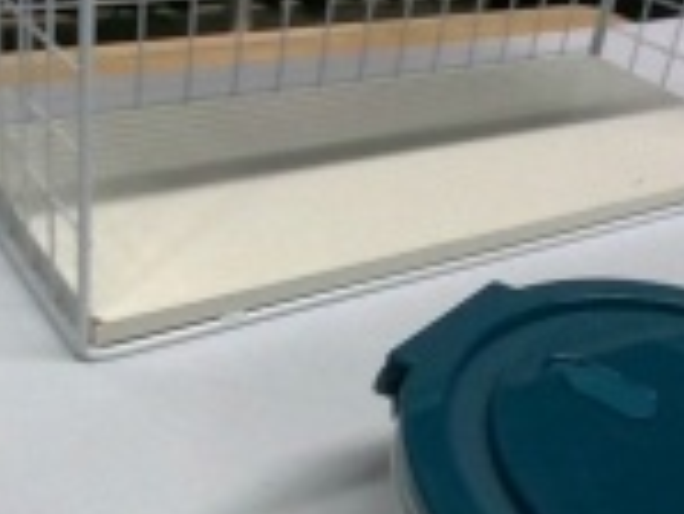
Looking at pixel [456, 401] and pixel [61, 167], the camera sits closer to pixel [456, 401].
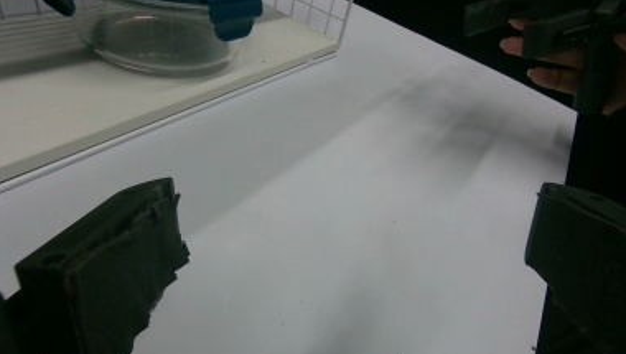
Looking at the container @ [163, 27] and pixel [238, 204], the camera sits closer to pixel [238, 204].
